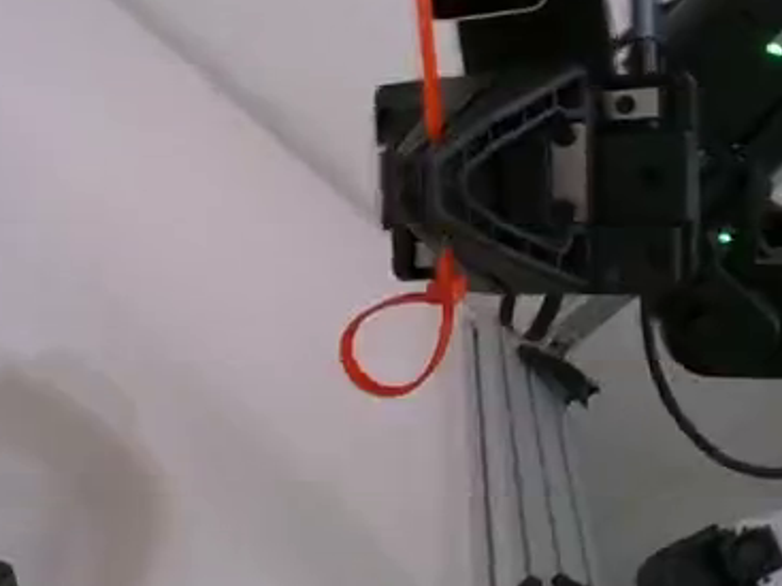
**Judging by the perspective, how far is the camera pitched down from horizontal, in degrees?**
approx. 23 deg

